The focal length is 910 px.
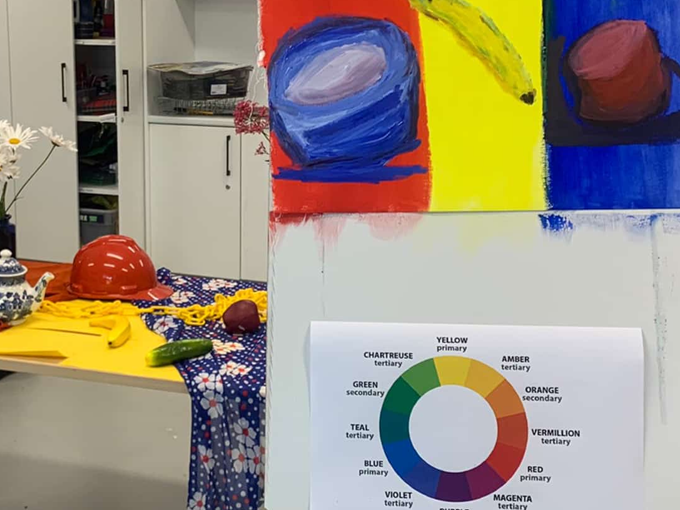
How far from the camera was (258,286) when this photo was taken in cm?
216

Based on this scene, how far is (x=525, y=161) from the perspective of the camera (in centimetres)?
104

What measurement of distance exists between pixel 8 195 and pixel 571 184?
11.3 ft

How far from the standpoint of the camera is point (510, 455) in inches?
40.3

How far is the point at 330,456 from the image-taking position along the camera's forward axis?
1.03 metres

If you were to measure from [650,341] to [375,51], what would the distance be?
452 millimetres

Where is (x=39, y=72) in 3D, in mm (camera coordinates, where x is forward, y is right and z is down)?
(3862, -1281, -778)

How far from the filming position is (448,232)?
41.4 inches

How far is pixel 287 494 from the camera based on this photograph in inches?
40.8

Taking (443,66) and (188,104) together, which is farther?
(188,104)

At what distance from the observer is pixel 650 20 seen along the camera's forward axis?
104 centimetres

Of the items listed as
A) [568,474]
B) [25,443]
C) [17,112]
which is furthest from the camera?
[17,112]

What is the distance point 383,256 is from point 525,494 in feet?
1.01

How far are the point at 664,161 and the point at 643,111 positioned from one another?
0.06 meters

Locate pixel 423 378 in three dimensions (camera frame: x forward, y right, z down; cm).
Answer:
(103, 9, 14)

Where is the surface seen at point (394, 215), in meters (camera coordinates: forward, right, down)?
(1.05, 0.06, -0.05)

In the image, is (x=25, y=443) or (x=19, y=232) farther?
(x=19, y=232)

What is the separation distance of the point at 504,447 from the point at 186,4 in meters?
3.58

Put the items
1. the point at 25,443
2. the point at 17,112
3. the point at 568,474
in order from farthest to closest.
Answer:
the point at 17,112 → the point at 25,443 → the point at 568,474

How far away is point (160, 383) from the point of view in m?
1.62

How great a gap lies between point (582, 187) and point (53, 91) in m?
3.25

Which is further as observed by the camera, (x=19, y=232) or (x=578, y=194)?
(x=19, y=232)

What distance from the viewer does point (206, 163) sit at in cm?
392
